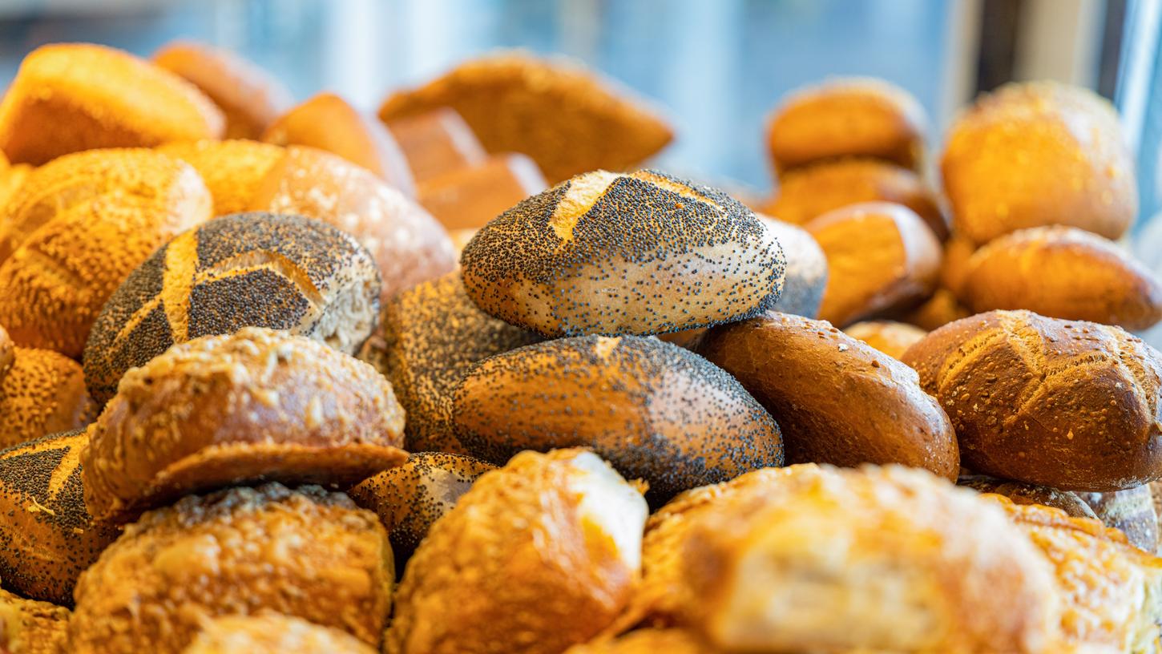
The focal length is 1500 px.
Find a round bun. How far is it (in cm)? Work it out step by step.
Position in the image: (623, 257)
Endpoints: (460, 261), (781, 255)
Apparent size = sqrt((781 - 460)**2 + (261 - 255)**2) = 321 px
True size ~ 10.3 cm
Distance from the camera = focal length * true size / apparent size = 1500 * 10.3 / 321 = 48.1 cm
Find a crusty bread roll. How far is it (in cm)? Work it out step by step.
Position in the image: (619, 415)
Endpoints: (457, 389), (777, 433)
Apparent size = sqrt((777 - 457)**2 + (433 - 389)**2) = 323 px
True size ~ 9.7 cm
Distance from the camera = focal length * true size / apparent size = 1500 * 9.7 / 323 = 45.0 cm
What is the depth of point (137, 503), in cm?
43.4
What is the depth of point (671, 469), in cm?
44.6
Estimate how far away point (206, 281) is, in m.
0.503
